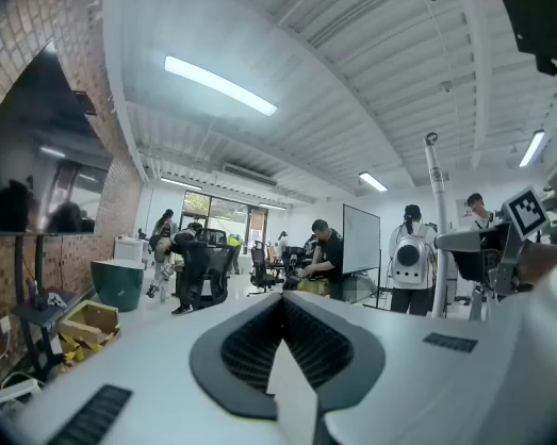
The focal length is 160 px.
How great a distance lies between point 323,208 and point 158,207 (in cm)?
629.4

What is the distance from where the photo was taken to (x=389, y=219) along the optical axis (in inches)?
182.07

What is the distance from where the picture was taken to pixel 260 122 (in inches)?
102.28

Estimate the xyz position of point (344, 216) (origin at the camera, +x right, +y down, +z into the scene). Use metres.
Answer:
(0.988, -0.079, 2.279)

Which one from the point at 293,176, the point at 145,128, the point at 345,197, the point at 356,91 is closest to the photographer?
the point at 356,91

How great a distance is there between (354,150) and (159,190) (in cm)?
645.7

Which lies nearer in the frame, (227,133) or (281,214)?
(227,133)

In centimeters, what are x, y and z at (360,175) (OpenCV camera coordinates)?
(184.7, -105.1, 323.5)

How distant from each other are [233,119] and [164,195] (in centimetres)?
446.1

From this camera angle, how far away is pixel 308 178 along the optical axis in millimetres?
4787

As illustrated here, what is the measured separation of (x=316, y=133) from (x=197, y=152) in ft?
10.179

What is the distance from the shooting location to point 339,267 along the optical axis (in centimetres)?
229.9

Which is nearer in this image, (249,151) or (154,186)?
(249,151)

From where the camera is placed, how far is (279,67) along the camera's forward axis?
147.8cm

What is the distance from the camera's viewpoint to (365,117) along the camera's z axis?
1.902 meters

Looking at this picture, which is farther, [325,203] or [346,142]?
[325,203]

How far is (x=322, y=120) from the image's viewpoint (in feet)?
7.793

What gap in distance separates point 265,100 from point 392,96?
1847 mm

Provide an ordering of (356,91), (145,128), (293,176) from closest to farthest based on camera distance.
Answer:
(356,91) → (145,128) → (293,176)

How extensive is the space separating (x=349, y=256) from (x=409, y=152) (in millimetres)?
2802

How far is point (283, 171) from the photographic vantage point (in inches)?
180.02

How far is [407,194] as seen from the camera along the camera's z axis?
4.300 metres

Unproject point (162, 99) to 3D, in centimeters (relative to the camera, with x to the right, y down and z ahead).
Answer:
(-202.9, -203.9, 193.9)
